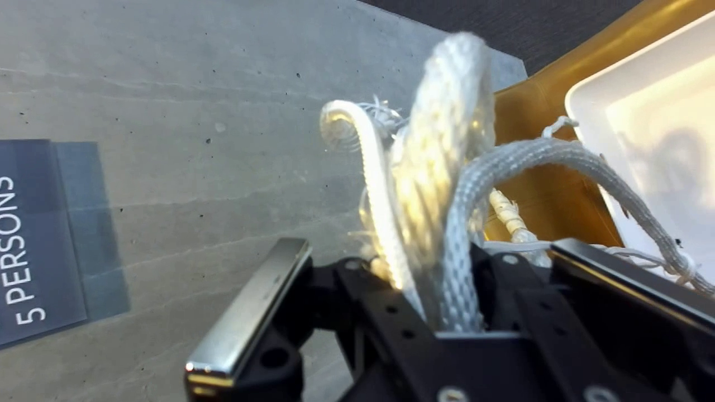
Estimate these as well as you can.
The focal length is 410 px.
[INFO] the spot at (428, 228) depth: 133 mm
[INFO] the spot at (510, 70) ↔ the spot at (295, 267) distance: 1249 mm
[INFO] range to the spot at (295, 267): 127 mm
